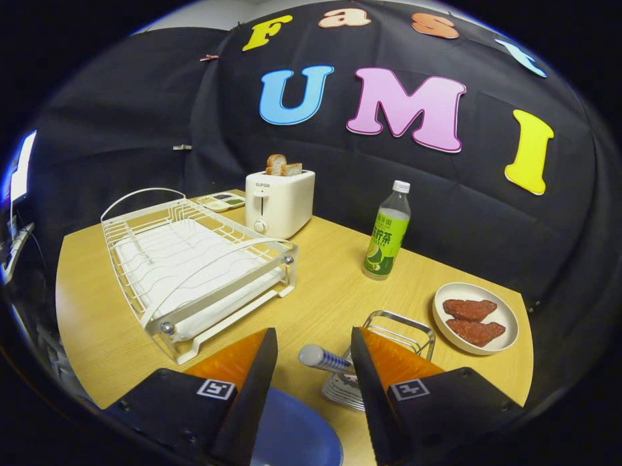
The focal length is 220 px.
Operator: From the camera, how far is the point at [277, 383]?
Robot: 0.184 metres
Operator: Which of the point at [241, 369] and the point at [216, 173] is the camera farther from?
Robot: The point at [216, 173]
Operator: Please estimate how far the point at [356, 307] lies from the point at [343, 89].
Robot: 0.703 metres
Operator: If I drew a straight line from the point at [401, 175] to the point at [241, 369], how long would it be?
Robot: 0.624 metres
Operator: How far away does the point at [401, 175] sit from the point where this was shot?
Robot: 0.566 metres
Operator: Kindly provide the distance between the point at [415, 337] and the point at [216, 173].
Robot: 1.054 metres
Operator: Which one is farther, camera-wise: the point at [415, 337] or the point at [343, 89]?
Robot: The point at [343, 89]
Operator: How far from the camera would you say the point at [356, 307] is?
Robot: 0.318 metres
